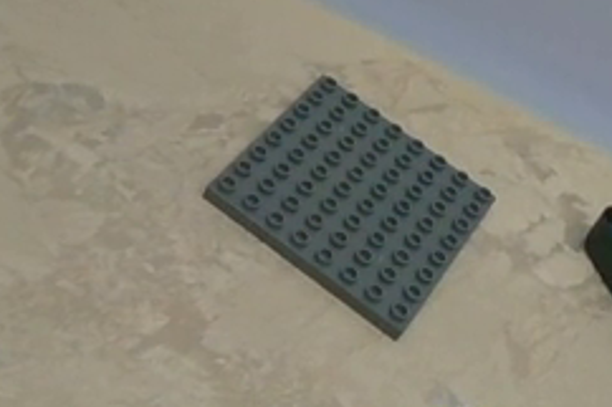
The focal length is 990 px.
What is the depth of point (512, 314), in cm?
54.4
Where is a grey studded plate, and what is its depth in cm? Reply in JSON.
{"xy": [337, 188], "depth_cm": 54.6}
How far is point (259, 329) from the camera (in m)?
0.490
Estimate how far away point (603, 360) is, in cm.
54.5
